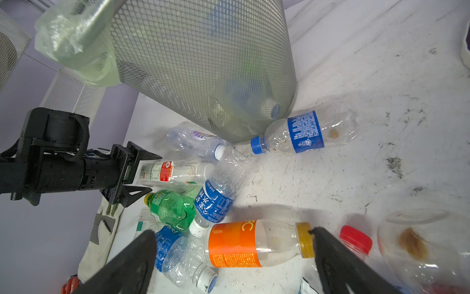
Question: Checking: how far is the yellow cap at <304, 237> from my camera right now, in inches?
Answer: about 8.5 inches

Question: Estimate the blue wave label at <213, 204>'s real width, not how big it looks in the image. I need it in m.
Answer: about 0.060 meters

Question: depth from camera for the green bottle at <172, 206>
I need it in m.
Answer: about 0.330 meters

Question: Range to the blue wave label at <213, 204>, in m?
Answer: about 0.279 meters

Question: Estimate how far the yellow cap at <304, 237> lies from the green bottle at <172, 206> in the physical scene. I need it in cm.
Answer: about 24.3 centimeters

